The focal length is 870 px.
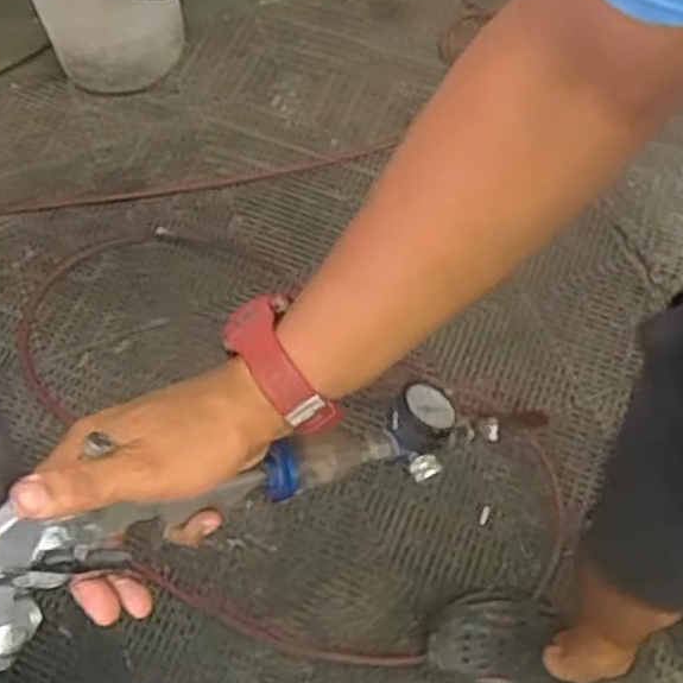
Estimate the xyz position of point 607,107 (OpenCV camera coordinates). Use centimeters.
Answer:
(11.7, -10.5, 39.2)

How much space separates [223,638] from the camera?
1281mm

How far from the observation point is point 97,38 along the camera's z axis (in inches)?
60.28

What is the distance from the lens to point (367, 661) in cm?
128.4

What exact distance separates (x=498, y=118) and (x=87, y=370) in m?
1.184

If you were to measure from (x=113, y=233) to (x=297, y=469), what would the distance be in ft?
3.804

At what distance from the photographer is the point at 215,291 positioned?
1.532 meters

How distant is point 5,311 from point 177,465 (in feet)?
3.917

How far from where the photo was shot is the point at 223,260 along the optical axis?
155.6 centimetres

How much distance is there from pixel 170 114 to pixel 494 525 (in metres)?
0.987

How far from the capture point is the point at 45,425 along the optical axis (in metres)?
1.403

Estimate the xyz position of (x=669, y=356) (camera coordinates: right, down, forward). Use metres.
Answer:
(0.231, 0.009, 0.640)

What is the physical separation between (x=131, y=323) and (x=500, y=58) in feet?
3.916

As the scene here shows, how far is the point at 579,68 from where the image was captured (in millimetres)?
383

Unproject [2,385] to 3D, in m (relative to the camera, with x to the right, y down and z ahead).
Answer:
(-0.575, 0.071, 1.439)

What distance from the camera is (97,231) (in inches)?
61.62

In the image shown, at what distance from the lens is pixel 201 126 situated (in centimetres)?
167.0
